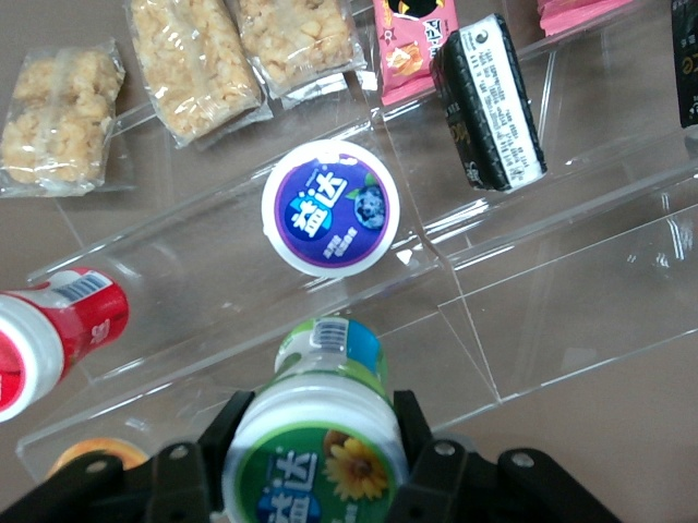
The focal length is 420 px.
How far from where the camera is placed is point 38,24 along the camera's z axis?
0.309 metres

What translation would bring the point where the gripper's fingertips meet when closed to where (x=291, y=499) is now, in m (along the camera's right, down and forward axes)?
(-0.008, 0.013, -0.038)

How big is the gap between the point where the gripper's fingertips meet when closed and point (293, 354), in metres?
0.024

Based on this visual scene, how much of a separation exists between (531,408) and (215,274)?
0.293 m

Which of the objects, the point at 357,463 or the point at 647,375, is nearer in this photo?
the point at 357,463

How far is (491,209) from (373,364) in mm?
211

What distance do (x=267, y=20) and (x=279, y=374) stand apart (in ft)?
0.775

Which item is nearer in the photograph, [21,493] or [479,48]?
[479,48]

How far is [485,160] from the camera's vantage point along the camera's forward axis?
0.637 ft

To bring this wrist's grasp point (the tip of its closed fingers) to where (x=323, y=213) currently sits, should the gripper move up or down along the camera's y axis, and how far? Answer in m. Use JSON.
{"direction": "up", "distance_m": 0.072}

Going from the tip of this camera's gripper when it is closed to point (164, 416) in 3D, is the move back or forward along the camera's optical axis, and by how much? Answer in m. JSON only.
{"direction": "forward", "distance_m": 0.087}

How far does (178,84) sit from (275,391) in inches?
9.48

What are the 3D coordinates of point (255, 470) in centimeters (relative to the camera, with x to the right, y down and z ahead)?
(-2.7, 5.7, 11.5)

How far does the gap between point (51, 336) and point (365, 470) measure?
0.158 m

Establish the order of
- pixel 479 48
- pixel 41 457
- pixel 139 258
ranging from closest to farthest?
pixel 479 48 < pixel 41 457 < pixel 139 258

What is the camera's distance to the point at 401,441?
120 mm

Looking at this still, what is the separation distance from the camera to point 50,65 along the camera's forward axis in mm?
292

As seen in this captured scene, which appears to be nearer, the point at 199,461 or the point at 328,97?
the point at 199,461

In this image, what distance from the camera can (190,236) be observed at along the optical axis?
335mm

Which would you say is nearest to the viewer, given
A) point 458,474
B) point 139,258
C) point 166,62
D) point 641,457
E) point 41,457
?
point 458,474

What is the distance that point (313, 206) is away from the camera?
6.43 inches

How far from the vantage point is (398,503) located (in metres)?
0.078

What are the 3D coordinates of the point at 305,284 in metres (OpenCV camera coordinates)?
(-0.039, 0.019, 0.343)

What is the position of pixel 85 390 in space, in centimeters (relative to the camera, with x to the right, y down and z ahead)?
(-23.2, 11.1, 36.0)

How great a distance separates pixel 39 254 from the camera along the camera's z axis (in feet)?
1.112

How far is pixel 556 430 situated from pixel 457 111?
1.010 feet

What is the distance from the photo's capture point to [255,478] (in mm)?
115
